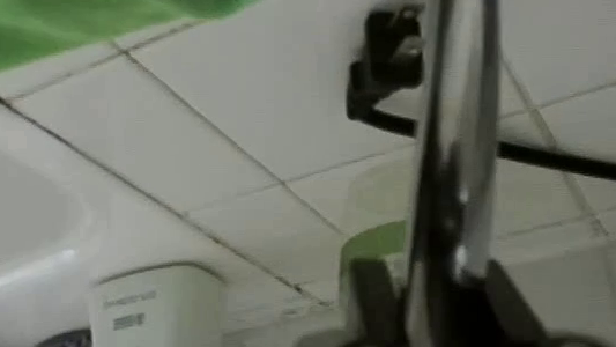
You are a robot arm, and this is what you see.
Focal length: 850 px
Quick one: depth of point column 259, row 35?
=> 29.0 cm
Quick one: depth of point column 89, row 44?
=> 26.6 cm
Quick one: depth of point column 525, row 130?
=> 35.0 cm
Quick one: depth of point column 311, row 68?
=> 30.8 cm
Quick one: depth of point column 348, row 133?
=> 34.8 cm
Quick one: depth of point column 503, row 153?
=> 35.8 cm
